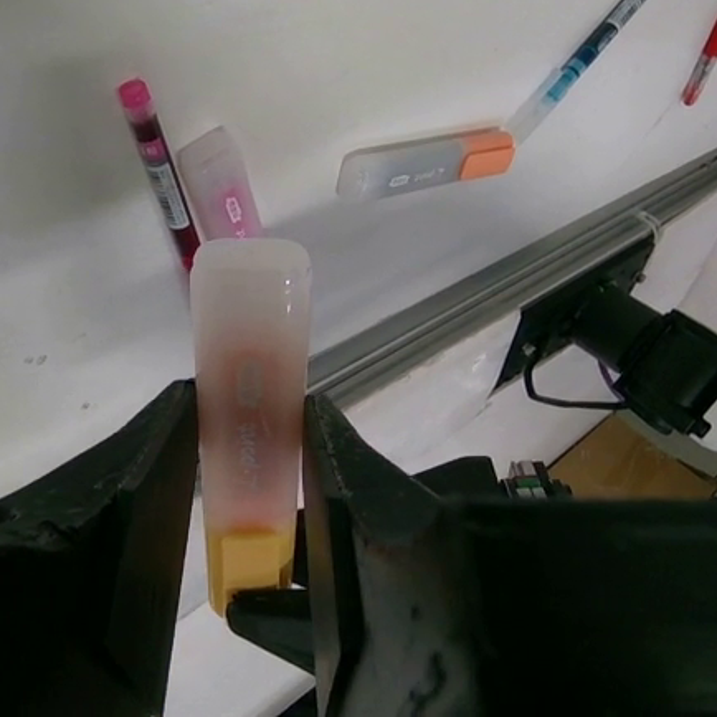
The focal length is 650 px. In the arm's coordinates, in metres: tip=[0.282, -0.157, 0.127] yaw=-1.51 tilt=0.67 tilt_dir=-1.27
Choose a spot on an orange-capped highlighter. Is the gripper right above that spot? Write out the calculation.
Orange-capped highlighter: pixel (250, 286)
Where the gripper would land: (247, 398)
Error right in the image ≈ 0.001 m
Error up in the image ≈ 0.034 m
Image right, in the arm's axes = (cos(yaw), sin(yaw)) = (cos(-1.51), sin(-1.51)) = (0.061, -0.998)
Image up, in the arm's axes = (-sin(yaw), cos(yaw)) = (0.998, 0.061)
Move = error right · image right + error up · image up = 0.001 · (0.061, -0.998) + 0.034 · (0.998, 0.061) = (0.034, 0.001) m
Goal = tip + move = (0.282, -0.157) + (0.034, 0.001) = (0.316, -0.156) m
Length of the move = √(0.034² + 0.001²) = 0.034 m
Lined up (within 0.02 m)? 0.034 ≥ 0.02, so no
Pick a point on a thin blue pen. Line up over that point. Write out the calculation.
Thin blue pen: pixel (555, 88)
Where the gripper would land: (247, 398)
Error right in the image ≈ 0.287 m
Error up in the image ≈ -0.031 m (as if seen from straight overhead; perspective puts the point's pixel above the landing spot)
Image right, in the arm's axes = (cos(yaw), sin(yaw)) = (cos(-1.51), sin(-1.51)) = (0.061, -0.998)
Image up, in the arm's axes = (-sin(yaw), cos(yaw)) = (0.998, 0.061)
Move = error right · image right + error up · image up = 0.287 · (0.061, -0.998) + (-0.031) · (0.998, 0.061) = (-0.013, -0.288) m
Goal = tip + move = (0.282, -0.157) + (-0.013, -0.288) = (0.269, -0.445) m
Length of the move = √((-0.013)² + (-0.288)²) = 0.288 m
Already lined up (within 0.02 m)? 0.288 ≥ 0.02, so no
